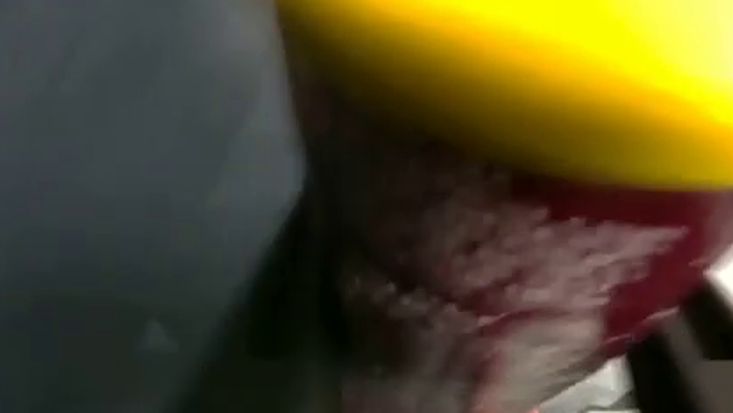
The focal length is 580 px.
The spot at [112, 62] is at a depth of 11.8 inches.
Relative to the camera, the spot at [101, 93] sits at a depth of 11.4 inches.
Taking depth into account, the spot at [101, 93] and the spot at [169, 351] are 5.4 inches apart.
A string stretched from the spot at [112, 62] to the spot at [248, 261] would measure 5.3 inches.
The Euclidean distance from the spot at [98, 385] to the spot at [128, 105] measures 5.2 inches.
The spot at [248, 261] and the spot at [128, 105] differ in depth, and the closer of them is the spot at [248, 261].
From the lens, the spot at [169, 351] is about 8.8 inches away.
